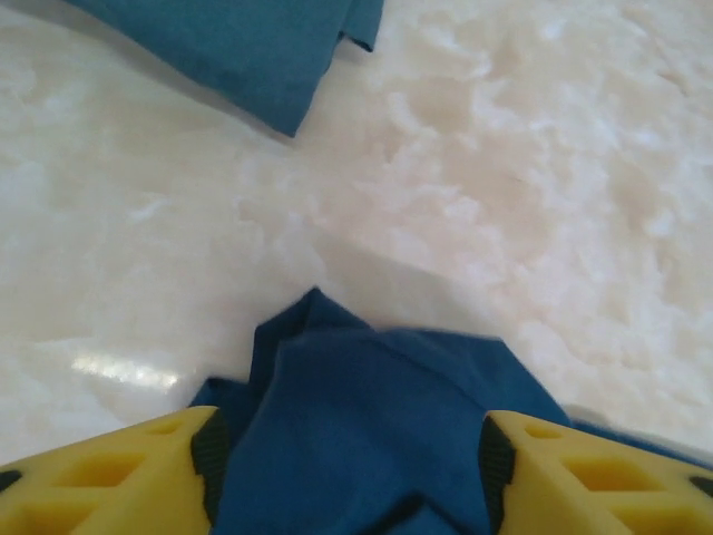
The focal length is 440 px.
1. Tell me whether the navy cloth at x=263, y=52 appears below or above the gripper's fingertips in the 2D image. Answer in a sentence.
In the 2D image, the navy cloth at x=263, y=52 is above the gripper's fingertips.
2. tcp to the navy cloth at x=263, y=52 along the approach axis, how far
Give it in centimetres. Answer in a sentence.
Counting only the direction the gripper points, the navy cloth at x=263, y=52 is ahead of the jaw tips by 13.4 cm.
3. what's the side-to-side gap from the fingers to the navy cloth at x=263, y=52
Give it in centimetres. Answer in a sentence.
The lateral move that lines the hand up with the navy cloth at x=263, y=52 is 3.8 cm to the left.
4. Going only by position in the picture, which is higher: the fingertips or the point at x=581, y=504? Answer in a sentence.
In the picture, the fingertips appear higher than the point at x=581, y=504.
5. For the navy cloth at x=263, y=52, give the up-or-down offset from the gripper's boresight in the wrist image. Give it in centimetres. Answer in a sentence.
The vertical component of the navy cloth at x=263, y=52's offset from the gripper axis, in the wrist image, is 7.4 cm up.
